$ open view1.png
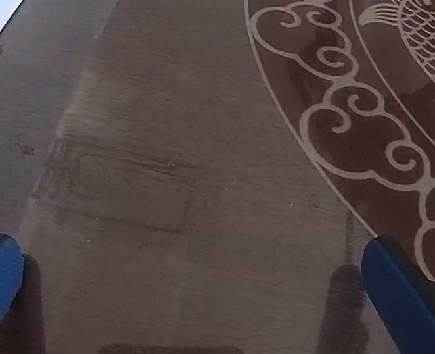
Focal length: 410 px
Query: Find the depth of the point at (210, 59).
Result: Approx. 0.161 m.
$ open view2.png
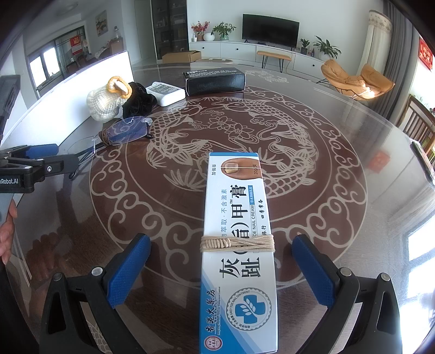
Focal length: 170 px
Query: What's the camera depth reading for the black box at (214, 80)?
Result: Approx. 0.239 m.
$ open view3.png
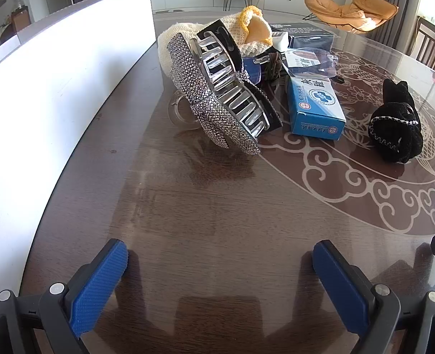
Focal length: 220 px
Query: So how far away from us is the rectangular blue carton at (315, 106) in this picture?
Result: Approx. 0.150 m.
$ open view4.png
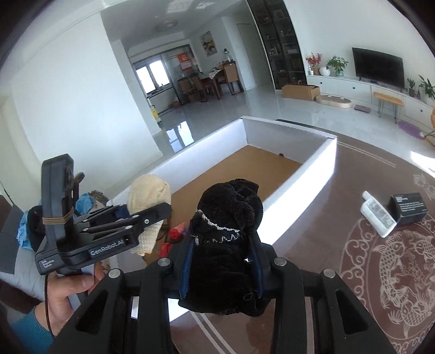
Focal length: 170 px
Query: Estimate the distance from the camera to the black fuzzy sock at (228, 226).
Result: Approx. 0.113 m.
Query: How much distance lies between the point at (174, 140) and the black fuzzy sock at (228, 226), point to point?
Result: Approx. 2.617 m.
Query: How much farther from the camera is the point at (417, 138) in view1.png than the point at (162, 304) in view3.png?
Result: 0.054 m.
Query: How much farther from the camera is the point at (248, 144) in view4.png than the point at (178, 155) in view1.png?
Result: 0.410 m.
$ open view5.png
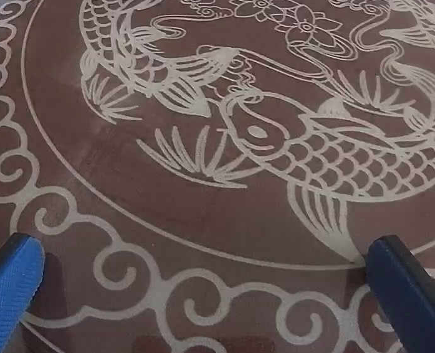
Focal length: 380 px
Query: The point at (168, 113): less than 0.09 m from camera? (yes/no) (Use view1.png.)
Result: No.
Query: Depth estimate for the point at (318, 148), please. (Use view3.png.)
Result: Approx. 0.158 m.
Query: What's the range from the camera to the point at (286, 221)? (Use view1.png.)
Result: Approx. 0.130 m.
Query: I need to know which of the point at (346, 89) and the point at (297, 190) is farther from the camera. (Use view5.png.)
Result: The point at (346, 89).
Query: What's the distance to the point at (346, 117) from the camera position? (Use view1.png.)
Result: Approx. 0.153 m.
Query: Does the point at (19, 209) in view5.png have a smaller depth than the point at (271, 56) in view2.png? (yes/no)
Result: Yes.
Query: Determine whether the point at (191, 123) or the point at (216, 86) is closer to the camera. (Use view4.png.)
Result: The point at (191, 123).
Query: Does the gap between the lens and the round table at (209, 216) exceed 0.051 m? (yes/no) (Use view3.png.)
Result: Yes.
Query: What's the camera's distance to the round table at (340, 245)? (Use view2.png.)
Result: Approx. 0.108 m.
